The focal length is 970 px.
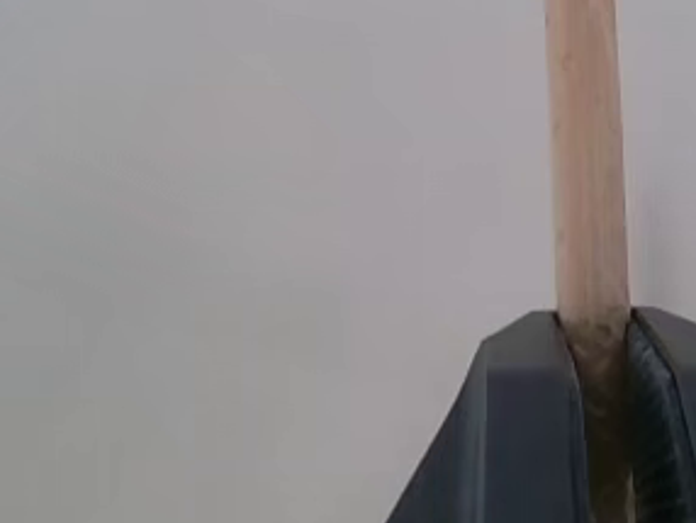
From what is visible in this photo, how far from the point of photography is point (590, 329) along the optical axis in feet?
0.296

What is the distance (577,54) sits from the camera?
4.00 inches

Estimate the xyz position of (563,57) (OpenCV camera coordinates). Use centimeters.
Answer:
(2.3, -2.2, 10.3)

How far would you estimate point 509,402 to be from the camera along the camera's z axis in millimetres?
73

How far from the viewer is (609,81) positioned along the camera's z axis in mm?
101

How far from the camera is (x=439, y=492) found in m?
0.068

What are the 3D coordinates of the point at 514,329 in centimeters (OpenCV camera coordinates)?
(1.6, 0.7, 9.1)

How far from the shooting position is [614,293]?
9.2cm

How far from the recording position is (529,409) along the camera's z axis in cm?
7.1

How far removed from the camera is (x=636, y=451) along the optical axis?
0.078 meters

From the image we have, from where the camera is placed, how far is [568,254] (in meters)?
0.095
